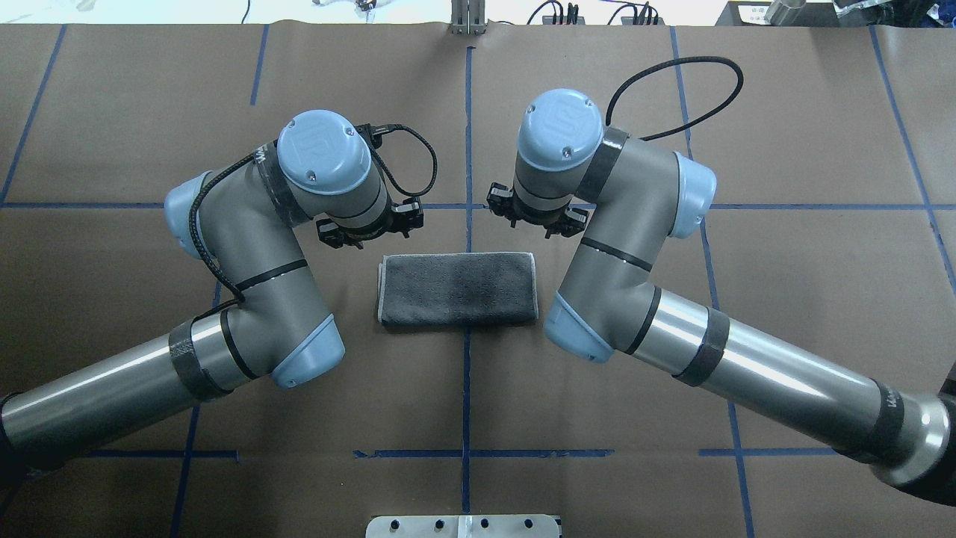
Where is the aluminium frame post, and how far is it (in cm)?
(467, 16), 98.9 cm
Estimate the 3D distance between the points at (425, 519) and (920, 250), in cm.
90.7
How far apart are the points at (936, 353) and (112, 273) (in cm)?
131.8
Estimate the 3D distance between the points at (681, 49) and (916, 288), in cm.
58.6
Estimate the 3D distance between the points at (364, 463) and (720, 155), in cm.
78.8
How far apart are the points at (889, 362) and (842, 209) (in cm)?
26.3
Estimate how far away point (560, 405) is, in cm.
78.4
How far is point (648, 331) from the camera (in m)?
0.491
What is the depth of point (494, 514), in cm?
71.7
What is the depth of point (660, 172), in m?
0.487
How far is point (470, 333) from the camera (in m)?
0.818
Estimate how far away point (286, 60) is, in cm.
99.3
